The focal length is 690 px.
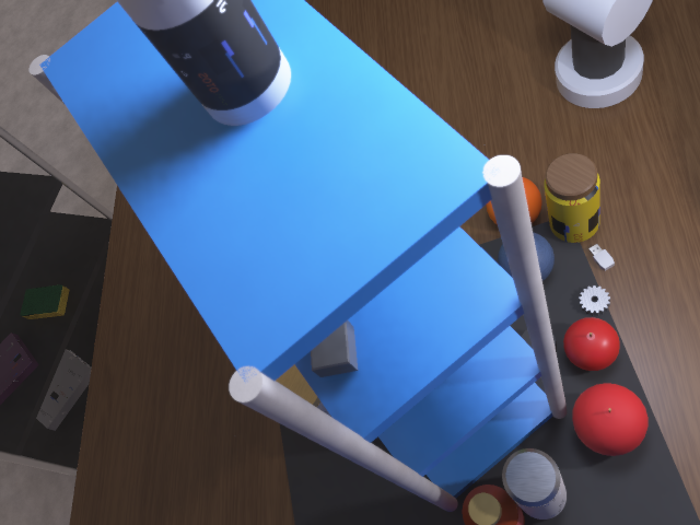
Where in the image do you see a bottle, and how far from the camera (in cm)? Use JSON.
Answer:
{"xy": [491, 508], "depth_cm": 65.6}

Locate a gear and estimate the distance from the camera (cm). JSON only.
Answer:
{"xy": [597, 295], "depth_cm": 81.3}

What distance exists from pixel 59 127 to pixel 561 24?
6.055 ft

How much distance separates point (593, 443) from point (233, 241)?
50.3 cm

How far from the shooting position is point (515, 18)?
1.04 metres

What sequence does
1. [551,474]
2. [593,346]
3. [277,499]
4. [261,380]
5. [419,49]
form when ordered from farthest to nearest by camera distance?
[419,49] > [277,499] > [593,346] > [551,474] > [261,380]

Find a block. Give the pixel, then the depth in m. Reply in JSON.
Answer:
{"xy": [336, 352], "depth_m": 0.488}

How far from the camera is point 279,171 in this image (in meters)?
0.38

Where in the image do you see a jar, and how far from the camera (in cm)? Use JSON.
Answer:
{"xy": [573, 197], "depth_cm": 76.1}

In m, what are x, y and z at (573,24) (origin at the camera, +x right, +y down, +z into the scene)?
(0.271, -0.289, 0.832)

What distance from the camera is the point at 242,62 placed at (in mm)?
368

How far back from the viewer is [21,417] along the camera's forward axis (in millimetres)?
1579

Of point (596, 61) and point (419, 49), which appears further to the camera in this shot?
point (419, 49)

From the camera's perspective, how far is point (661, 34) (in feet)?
3.11

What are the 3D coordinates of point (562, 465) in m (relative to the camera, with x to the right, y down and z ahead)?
(0.235, 0.224, 0.758)

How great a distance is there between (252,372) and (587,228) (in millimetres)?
601

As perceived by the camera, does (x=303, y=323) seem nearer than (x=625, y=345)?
Yes

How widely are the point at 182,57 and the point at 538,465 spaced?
0.49 meters

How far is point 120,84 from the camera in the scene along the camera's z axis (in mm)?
456

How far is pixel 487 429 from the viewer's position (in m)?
0.78

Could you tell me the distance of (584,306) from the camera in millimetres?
812
